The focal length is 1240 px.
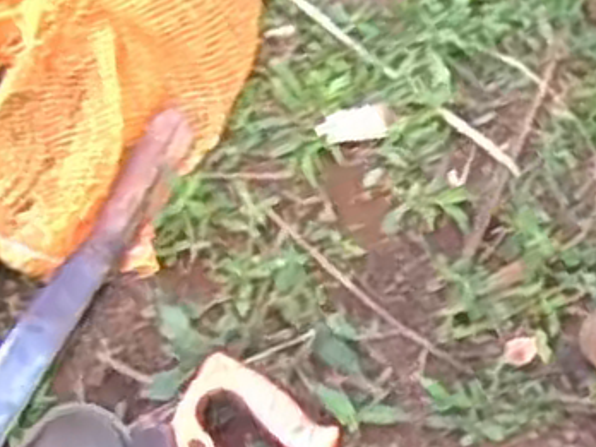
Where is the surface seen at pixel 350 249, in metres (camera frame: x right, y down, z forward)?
(0.041, 0.020, 0.996)

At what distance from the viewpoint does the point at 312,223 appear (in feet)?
3.286

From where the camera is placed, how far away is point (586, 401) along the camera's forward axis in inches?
36.47

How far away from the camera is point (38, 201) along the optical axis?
0.935m

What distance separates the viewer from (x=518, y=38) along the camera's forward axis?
1100 mm

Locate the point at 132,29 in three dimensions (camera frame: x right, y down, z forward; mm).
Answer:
(-133, -156, 995)

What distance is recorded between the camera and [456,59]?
1.074 m

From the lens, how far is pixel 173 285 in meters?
0.964

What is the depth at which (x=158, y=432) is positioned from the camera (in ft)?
2.875

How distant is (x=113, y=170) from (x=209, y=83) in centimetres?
13.1

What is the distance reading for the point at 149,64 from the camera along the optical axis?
1019 millimetres

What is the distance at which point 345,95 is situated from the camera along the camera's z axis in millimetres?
1063

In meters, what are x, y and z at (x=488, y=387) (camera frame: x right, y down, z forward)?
(0.140, 0.121, 0.932)

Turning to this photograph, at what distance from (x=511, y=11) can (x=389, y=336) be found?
34.1 centimetres

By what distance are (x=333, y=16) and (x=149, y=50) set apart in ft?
0.602

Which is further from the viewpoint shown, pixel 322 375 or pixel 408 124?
pixel 408 124

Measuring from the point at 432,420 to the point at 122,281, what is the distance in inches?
10.08

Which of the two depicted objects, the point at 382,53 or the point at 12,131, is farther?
the point at 382,53

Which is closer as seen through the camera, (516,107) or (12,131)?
(12,131)

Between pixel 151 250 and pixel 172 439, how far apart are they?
0.166 meters

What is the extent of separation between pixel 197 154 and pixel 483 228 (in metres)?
0.238
